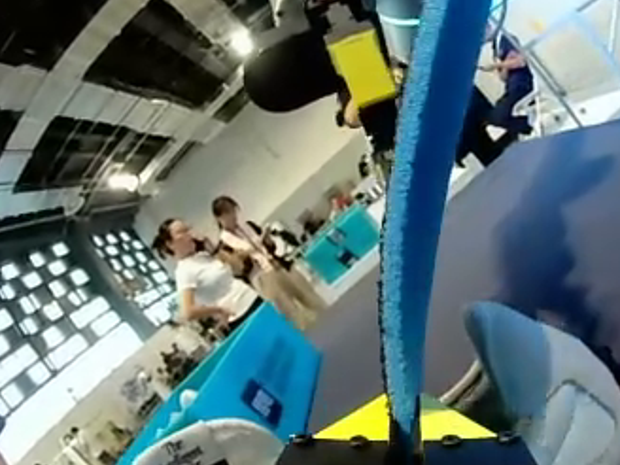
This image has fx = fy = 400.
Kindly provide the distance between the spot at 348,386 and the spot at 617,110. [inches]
114.1
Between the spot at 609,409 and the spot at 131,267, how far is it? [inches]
366.5
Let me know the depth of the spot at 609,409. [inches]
3.9
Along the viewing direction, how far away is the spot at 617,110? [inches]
84.5
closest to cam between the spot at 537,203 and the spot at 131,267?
spot at 537,203
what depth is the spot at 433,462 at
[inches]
2.8
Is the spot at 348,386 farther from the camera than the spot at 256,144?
No.
